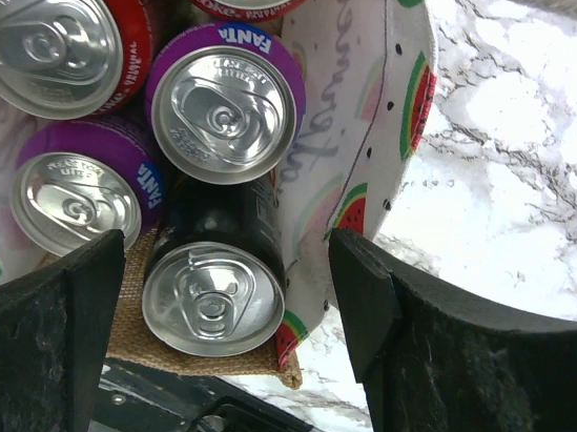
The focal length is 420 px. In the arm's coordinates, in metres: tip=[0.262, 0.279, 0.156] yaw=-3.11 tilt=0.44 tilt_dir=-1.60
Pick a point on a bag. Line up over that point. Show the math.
Bag: at (359, 39)
Spot straight below the gripper: (226, 234)
Error right in the picture ≈ 0.049 m
Error up in the picture ≈ 0.063 m
Picture right, in the arm's axes = (cos(yaw), sin(yaw)) = (cos(-3.11), sin(-3.11)) = (-1.000, -0.032)
Picture up, in the arm's axes = (-sin(yaw), cos(yaw)) = (0.032, -1.000)
Move = error right × picture right + error up × picture up = 0.049 × (-1.000, -0.032) + 0.063 × (0.032, -1.000) = (-0.047, -0.065) m
New position = tip + move = (0.262, 0.279) + (-0.047, -0.065) = (0.215, 0.214) m
Distance to move = √((-0.047)² + (-0.065)²) = 0.080 m
Lined up before the move (within 0.02 m)? 0.080 ≥ 0.02, so no
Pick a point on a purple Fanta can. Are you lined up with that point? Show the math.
Purple Fanta can: at (88, 177)
Spot straight below the gripper: (226, 234)
Error right in the picture ≈ -0.054 m
Error up in the picture ≈ 0.014 m
Picture right, in the arm's axes = (cos(yaw), sin(yaw)) = (cos(-3.11), sin(-3.11)) = (-1.000, -0.032)
Picture up, in the arm's axes = (-sin(yaw), cos(yaw)) = (0.032, -1.000)
Move = error right × picture right + error up × picture up = -0.054 × (-1.000, -0.032) + 0.014 × (0.032, -1.000) = (0.054, -0.012) m
New position = tip + move = (0.262, 0.279) + (0.054, -0.012) = (0.316, 0.267) m
Distance to move = √(0.054² + (-0.012)²) = 0.055 m
Lined up (within 0.02 m)? 0.055 ≥ 0.02, so no
